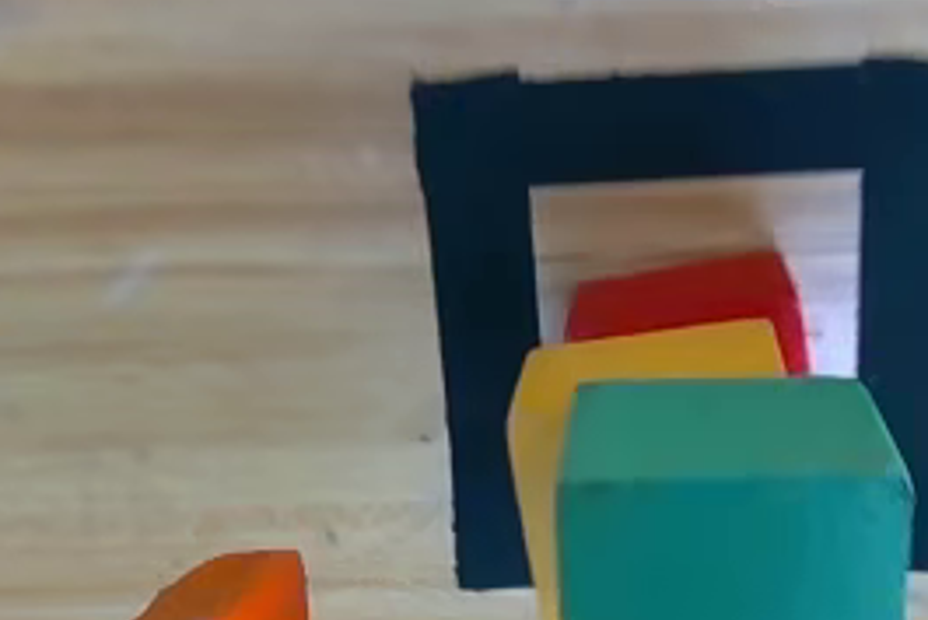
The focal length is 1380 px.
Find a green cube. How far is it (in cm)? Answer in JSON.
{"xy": [730, 513], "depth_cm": 15.5}
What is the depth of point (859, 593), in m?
0.158
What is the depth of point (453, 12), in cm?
24.8
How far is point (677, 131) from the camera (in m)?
0.256
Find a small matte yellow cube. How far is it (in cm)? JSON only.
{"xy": [740, 348], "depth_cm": 21.5}
